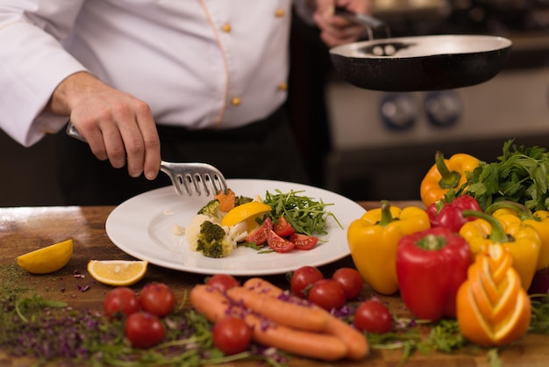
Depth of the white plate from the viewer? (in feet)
4.7
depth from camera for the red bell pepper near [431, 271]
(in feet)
4.1
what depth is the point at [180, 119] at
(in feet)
5.8
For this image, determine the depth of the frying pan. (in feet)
4.8
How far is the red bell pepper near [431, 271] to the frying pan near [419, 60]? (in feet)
1.1
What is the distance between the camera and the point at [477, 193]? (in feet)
4.6
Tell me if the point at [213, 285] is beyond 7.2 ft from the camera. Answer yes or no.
No
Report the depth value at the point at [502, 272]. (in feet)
4.0
